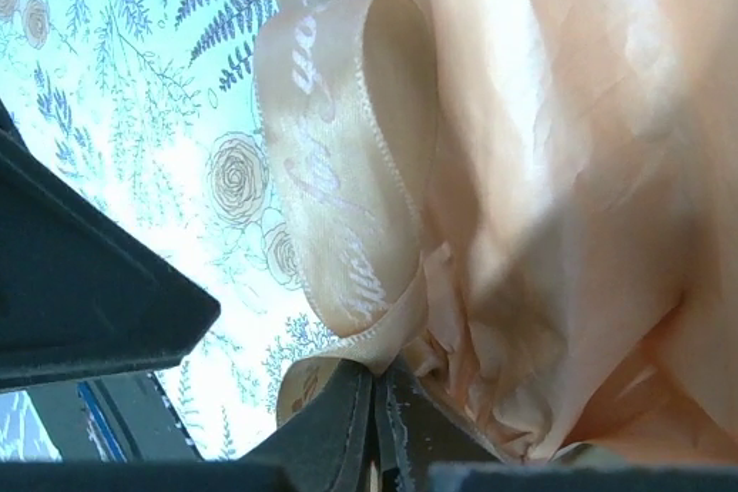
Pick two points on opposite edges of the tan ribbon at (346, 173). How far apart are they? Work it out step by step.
Actual size ≈ 2.8 cm
Edges: (273, 176), (426, 170)
Size in pixels = √((426 − 273)² + (176 − 170)²) = 153 px
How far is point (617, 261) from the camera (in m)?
0.104
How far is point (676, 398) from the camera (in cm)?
12.8
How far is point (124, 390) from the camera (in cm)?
32.6
